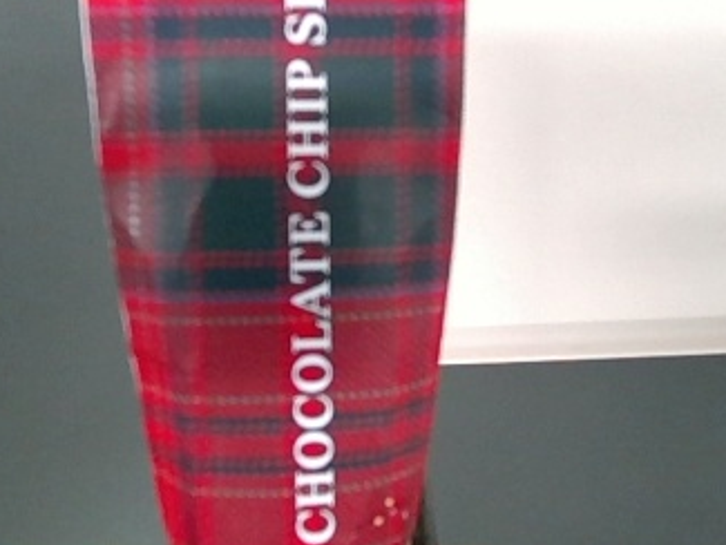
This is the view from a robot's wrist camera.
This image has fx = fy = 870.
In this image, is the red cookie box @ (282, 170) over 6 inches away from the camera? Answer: No.
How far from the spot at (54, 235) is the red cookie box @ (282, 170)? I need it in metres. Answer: Looks like 0.401 metres.
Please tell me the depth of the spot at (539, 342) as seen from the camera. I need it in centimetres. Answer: It's roughly 47.5 centimetres from the lens.
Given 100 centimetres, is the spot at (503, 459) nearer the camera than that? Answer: Yes.
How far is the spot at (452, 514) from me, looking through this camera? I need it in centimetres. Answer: That's 51.6 centimetres.
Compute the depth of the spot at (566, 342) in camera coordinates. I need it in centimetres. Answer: Maybe 47.5 centimetres.
